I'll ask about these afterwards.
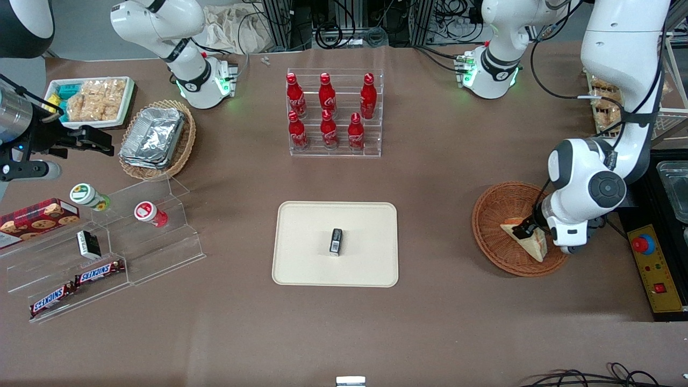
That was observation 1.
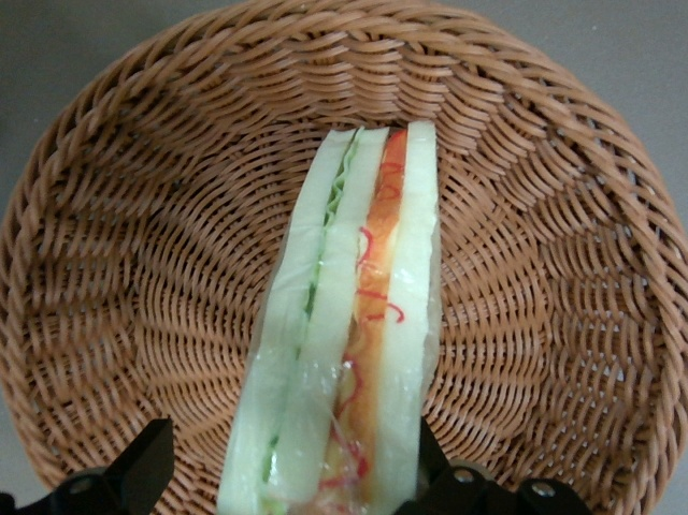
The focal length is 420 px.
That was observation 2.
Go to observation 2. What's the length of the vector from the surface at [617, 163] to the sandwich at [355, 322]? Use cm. A string stretched from the surface at [617, 163] to the sandwich at [355, 322] would measure 10.9 centimetres.
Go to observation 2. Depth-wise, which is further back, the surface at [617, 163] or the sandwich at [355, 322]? Ranking the surface at [617, 163] and the sandwich at [355, 322] by depth, the farther comes out as the surface at [617, 163].
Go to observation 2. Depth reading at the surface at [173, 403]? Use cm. The depth at the surface at [173, 403] is 23.0 centimetres.
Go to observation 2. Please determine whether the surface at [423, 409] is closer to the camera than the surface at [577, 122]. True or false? False
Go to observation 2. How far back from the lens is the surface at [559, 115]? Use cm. From the lens, the surface at [559, 115] is about 14.1 centimetres away.
